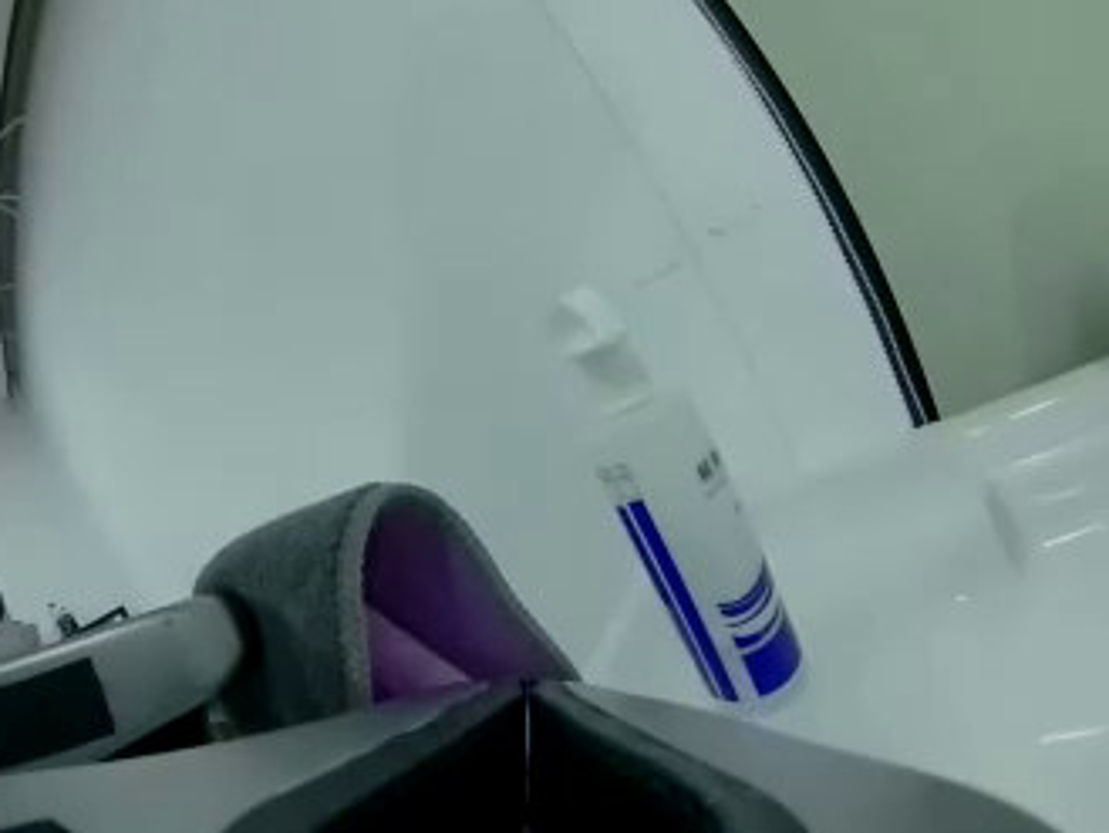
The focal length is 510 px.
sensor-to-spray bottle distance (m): 0.229
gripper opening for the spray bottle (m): 0.056
